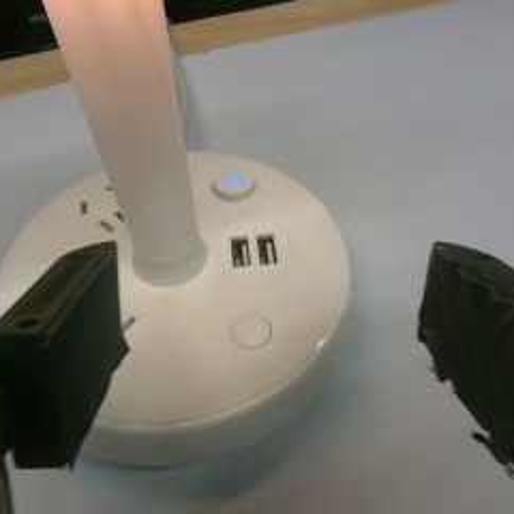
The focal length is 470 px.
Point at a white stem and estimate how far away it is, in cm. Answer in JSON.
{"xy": [110, 31], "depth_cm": 8.8}
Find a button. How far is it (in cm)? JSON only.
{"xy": [249, 330], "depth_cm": 13.4}
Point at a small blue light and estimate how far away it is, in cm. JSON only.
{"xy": [234, 178], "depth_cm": 17.3}
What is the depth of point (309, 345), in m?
0.13
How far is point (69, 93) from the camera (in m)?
0.29
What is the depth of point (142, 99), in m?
0.10
